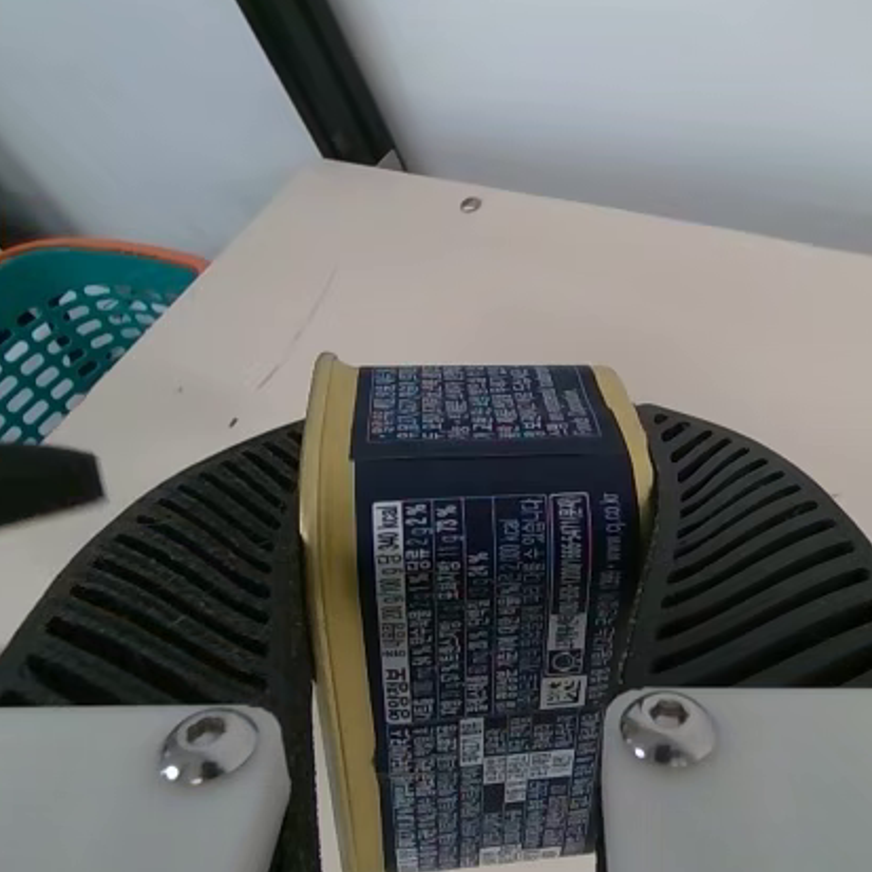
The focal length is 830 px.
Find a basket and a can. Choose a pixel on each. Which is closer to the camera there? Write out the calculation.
Basket: pixel (5, 359), depth ≈ 77.2 cm
Can: pixel (474, 497), depth ≈ 10.1 cm
Comparison: 10.1 < 77.2
Closer: can
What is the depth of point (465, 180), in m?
0.631
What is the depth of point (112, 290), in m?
0.803
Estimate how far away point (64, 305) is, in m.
0.803
